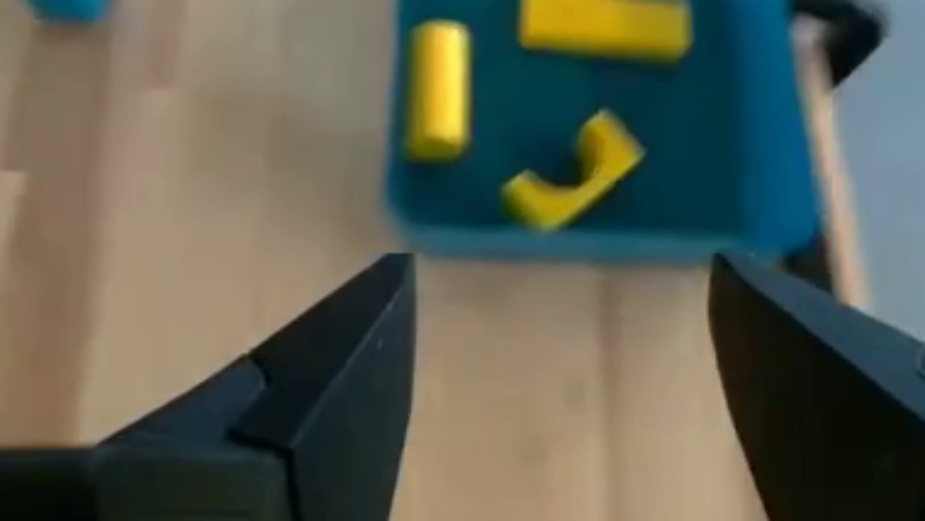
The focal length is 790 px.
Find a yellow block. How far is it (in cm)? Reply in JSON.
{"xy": [548, 205], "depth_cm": 35.9}
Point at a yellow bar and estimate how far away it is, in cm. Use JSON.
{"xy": [441, 40], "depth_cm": 38.6}
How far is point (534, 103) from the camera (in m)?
0.41
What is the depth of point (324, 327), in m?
0.08
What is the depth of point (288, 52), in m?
0.40
